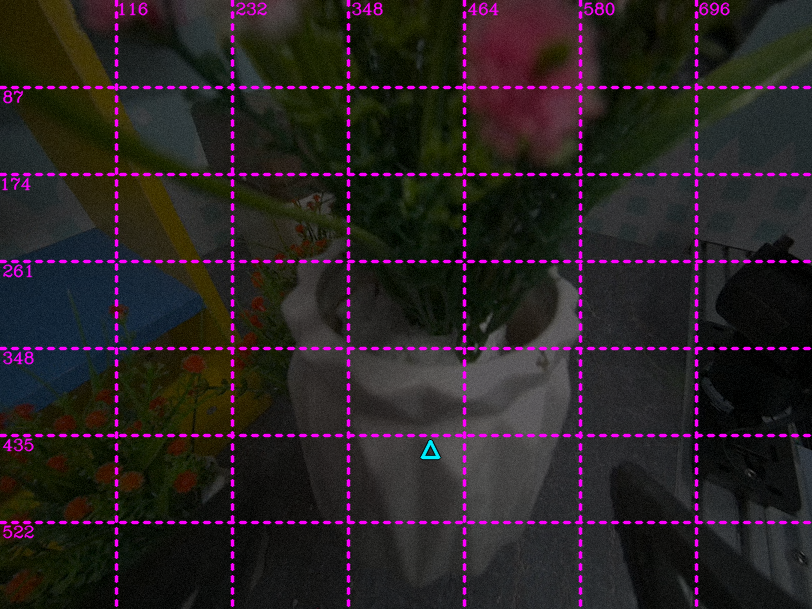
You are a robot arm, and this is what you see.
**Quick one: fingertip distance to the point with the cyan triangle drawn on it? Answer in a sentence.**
About 3.0 centimeters from the point with the cyan triangle drawn on it.

